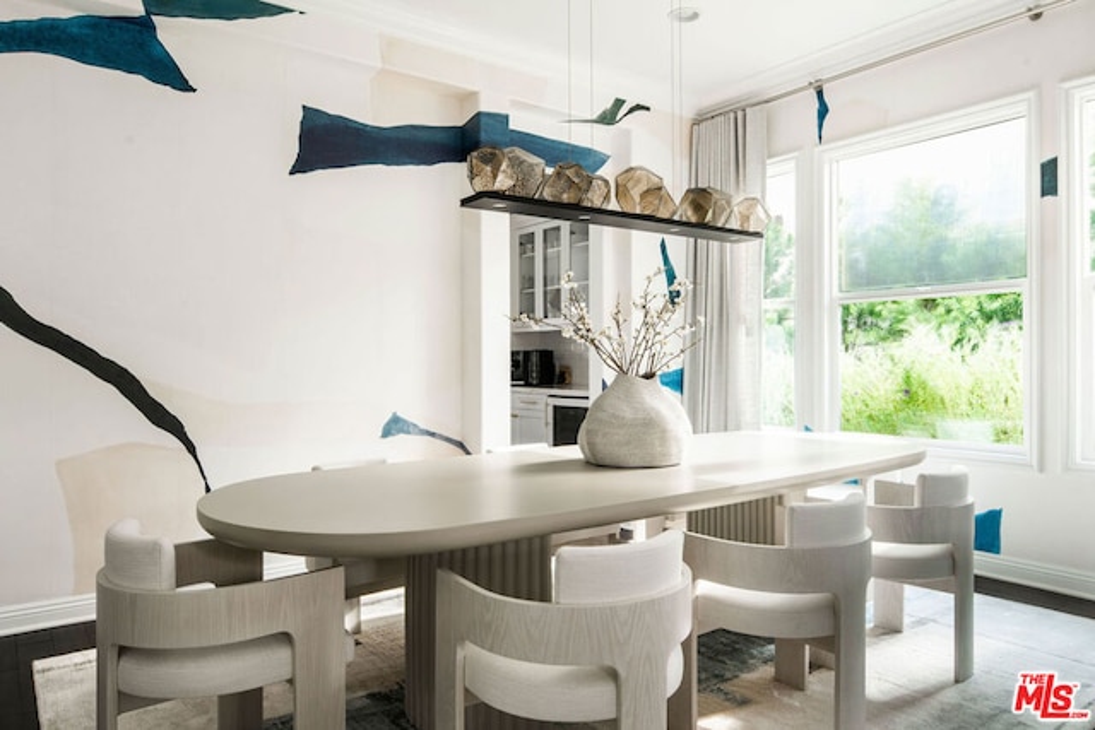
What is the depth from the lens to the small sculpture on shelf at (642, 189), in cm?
293.0
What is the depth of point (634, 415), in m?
2.328
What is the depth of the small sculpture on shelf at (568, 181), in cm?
262.5
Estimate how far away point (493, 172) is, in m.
2.443
